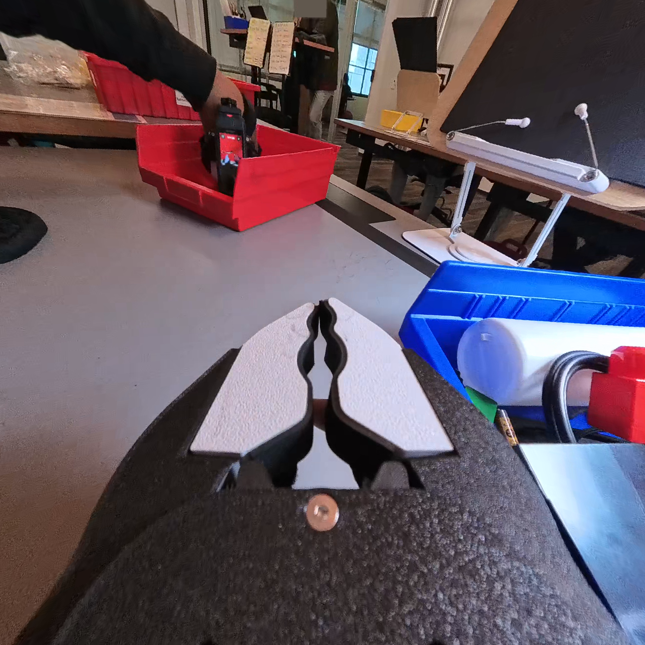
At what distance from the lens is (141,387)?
8.06 inches

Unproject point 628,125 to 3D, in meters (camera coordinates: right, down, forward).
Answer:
(0.320, -0.206, 0.283)

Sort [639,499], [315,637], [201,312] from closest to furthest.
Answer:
[315,637] < [639,499] < [201,312]

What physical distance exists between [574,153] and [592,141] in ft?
0.053

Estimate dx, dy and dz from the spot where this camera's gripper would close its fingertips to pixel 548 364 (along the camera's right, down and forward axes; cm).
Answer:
(16.2, 3.9, 5.0)

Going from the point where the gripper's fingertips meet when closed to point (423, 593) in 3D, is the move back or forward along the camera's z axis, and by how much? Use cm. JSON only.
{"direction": "back", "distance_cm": 10.3}

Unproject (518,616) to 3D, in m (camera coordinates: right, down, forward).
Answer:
(0.028, 0.042, 0.038)

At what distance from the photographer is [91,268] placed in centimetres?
30.0

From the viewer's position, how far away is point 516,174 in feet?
1.165

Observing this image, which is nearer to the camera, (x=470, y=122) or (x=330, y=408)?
(x=330, y=408)

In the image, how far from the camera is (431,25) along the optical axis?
4.719 ft

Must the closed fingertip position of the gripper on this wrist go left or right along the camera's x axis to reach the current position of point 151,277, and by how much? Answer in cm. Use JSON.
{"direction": "left", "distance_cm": 19.2}

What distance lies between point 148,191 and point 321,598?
0.609 metres

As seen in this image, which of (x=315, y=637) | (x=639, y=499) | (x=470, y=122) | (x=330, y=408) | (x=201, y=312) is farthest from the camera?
(x=470, y=122)

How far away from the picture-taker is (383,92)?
4427 millimetres

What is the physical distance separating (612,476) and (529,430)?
0.258ft

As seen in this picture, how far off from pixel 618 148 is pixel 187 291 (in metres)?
0.486

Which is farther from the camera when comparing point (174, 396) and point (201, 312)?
point (201, 312)

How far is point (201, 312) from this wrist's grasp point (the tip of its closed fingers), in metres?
0.180

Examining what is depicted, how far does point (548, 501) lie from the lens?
0.129 m

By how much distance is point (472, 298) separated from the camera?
0.234m

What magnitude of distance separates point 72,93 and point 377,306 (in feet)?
3.800

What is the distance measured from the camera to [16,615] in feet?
0.384

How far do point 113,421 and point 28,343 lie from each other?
0.112 m

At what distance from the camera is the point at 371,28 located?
4.772 metres

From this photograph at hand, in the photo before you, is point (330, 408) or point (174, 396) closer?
point (330, 408)

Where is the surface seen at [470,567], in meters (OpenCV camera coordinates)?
(0.023, 0.039, 0.043)
